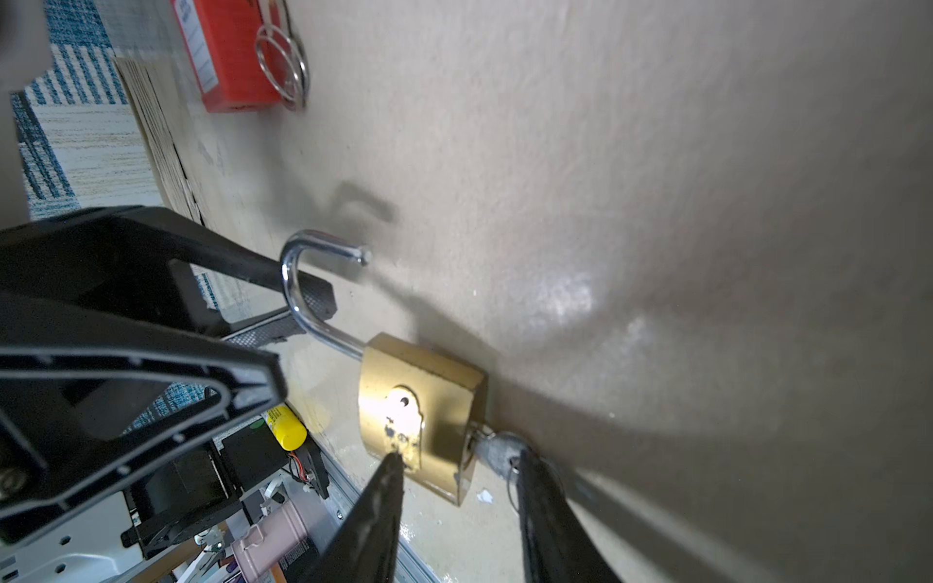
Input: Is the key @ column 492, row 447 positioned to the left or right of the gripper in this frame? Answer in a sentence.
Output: To grasp the key @ column 492, row 447, the jaws have to slide right.
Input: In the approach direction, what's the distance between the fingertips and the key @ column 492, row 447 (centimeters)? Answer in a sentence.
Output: Counting only the direction the gripper points, the key @ column 492, row 447 is ahead of the jaw tips by 0.6 cm.
